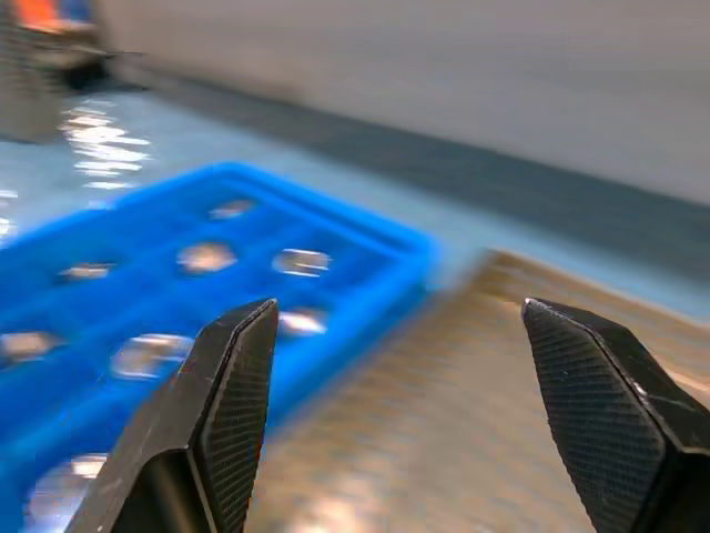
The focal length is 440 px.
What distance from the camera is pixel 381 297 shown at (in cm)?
24.2

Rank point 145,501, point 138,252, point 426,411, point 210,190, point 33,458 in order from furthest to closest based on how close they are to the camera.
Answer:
point 210,190 > point 138,252 > point 426,411 > point 33,458 > point 145,501

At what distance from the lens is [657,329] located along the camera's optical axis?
0.263 metres

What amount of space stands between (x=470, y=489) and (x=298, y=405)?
91mm

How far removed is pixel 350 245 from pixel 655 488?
10.28 inches

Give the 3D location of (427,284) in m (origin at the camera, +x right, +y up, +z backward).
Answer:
(0.050, -0.009, -0.275)

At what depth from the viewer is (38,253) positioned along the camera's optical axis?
302 millimetres

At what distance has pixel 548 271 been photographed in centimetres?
30.0

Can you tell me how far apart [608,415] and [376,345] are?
0.183m

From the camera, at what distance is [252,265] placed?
0.310 metres

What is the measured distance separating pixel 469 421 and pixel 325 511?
0.089m

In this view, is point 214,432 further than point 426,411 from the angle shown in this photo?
No

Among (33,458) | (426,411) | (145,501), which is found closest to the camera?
(145,501)

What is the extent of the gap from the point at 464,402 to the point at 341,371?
0.073 meters

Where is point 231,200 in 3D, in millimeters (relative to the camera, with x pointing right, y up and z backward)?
(-102, 61, -385)

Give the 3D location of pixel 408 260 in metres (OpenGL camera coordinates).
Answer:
(0.037, 0.006, -0.267)

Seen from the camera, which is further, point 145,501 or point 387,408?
point 387,408

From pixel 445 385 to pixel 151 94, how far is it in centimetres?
85.2

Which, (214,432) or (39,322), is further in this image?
(39,322)

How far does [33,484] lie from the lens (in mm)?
183

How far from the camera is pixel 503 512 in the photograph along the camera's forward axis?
197mm

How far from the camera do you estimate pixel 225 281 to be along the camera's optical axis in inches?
11.69

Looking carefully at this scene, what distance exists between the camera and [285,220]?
0.350 metres
